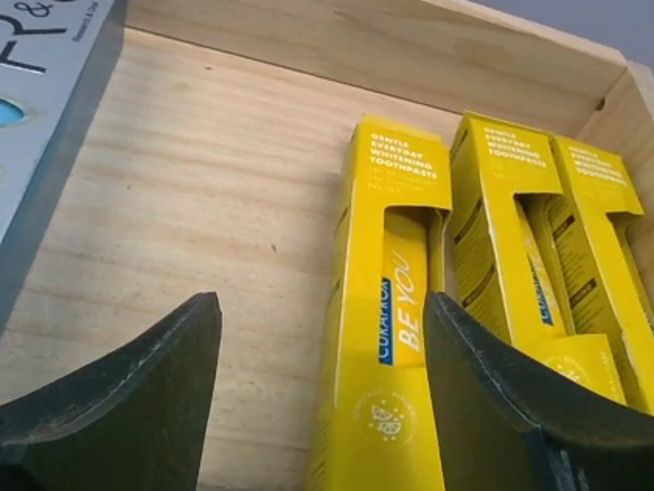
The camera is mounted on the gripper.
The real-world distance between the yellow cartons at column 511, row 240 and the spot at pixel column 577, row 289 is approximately 35mm.
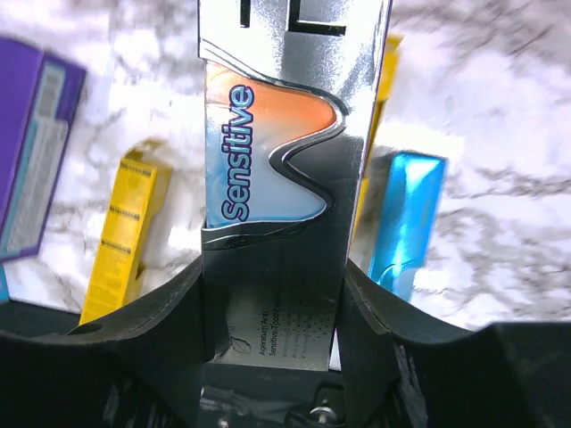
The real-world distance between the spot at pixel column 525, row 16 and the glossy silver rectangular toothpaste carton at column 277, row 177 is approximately 308mm.
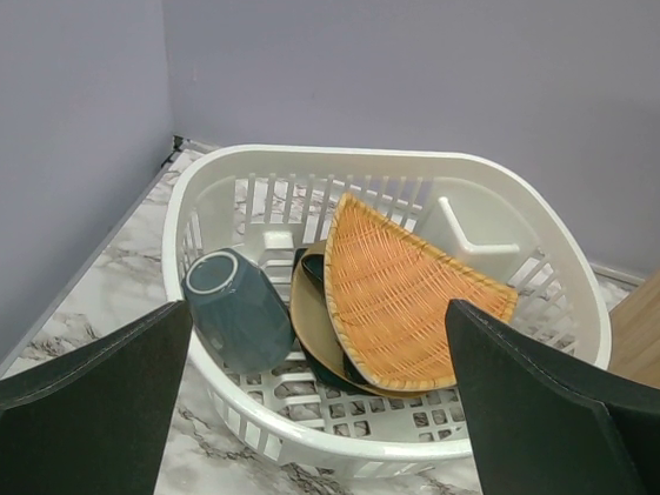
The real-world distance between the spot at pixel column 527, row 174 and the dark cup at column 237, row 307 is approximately 470mm.
